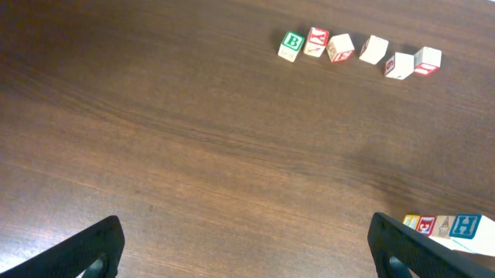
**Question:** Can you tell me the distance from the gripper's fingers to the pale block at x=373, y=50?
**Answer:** 41.3 cm.

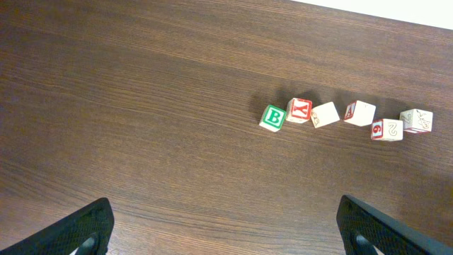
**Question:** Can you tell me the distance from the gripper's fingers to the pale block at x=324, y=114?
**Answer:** 30.1 cm.

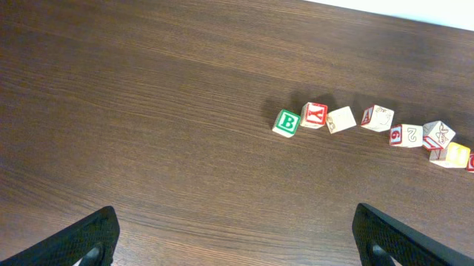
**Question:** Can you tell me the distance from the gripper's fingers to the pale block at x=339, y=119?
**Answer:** 30.2 cm.

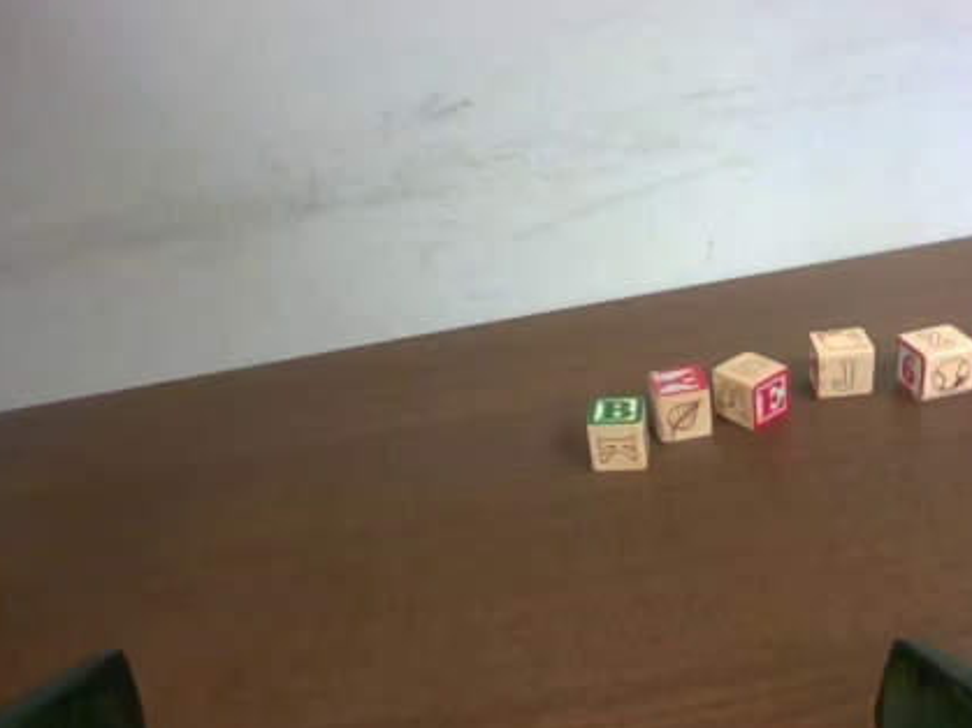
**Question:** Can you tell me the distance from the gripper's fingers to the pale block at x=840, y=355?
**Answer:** 38.4 cm.

